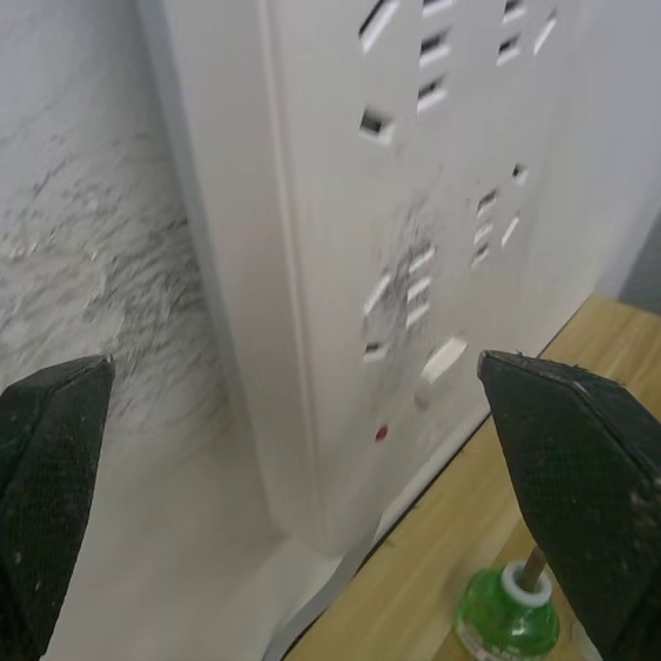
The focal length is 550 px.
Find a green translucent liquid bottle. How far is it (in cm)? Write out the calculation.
Position in the image: (506, 623)
Edges: (457, 611), (554, 611)
Span in the image = 554 − 457 = 97 px
Real span ≈ 4.2 cm
Distance from the camera = focal length × real span ÷ span in the image = 550 × 4.2 ÷ 97 = 23.8 cm
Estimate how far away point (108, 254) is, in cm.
10.0
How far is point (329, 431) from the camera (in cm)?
11.5
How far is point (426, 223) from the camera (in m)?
0.113
